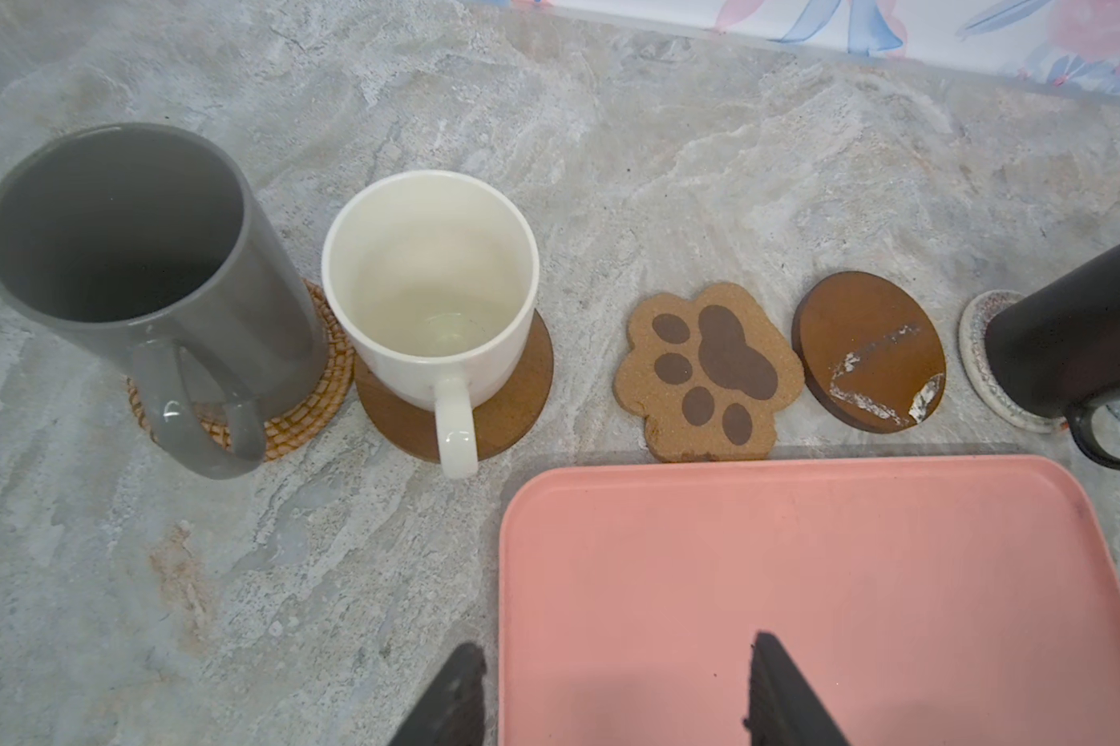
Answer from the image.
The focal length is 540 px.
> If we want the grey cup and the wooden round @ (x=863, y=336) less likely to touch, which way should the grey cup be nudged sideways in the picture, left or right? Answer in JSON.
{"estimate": "left"}
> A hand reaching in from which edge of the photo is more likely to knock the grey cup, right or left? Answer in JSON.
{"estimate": "left"}
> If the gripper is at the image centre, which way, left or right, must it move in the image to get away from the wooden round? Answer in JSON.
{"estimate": "left"}
